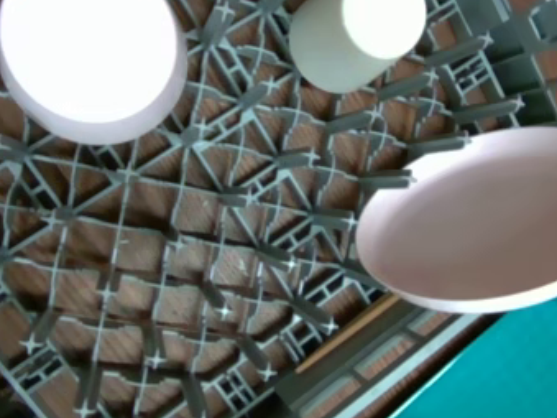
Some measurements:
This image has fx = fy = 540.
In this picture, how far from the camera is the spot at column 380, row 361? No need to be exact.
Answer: Around 41 cm.
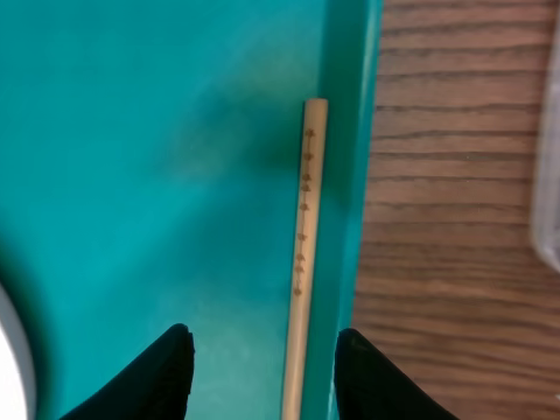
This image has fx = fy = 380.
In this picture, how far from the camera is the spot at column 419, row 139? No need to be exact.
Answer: Around 14 cm.
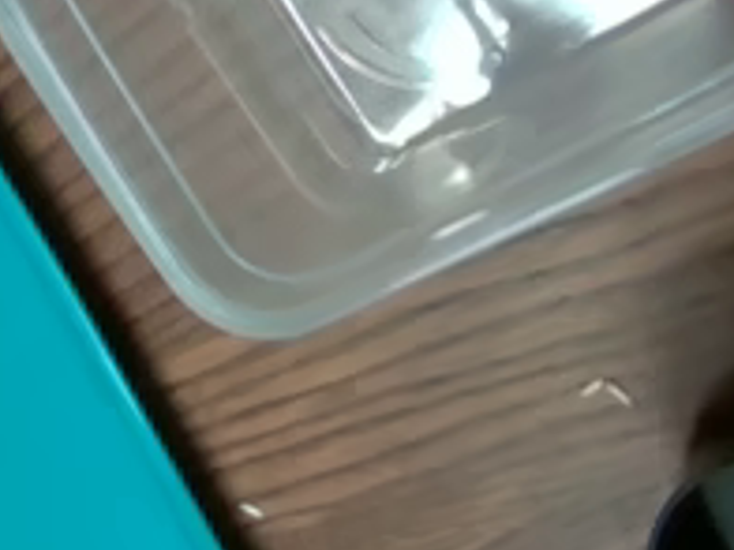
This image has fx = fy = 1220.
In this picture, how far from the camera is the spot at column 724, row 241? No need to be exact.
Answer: Around 29 cm.
